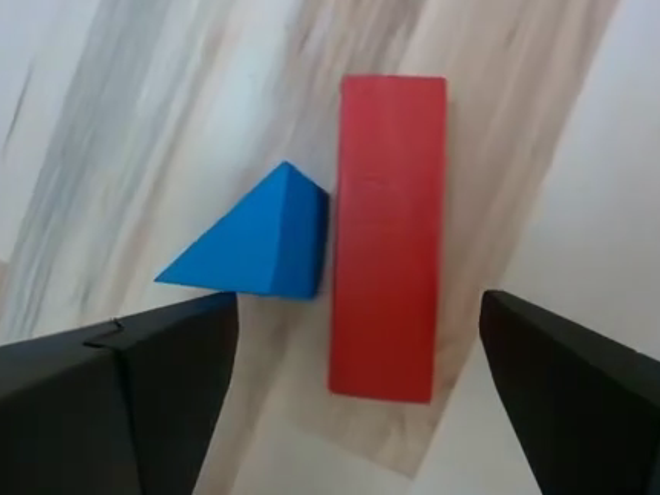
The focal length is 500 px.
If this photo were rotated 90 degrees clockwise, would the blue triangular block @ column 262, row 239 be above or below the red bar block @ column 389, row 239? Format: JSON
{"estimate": "above"}
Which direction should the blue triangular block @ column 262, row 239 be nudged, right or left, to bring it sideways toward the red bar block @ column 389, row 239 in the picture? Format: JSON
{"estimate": "right"}
